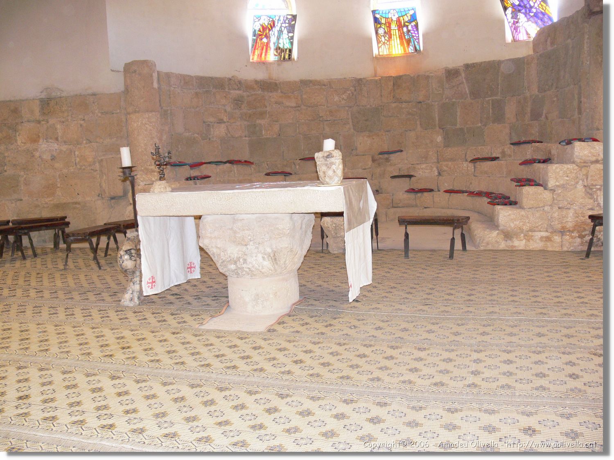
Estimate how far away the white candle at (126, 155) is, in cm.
545.0
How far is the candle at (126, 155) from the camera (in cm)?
545.0
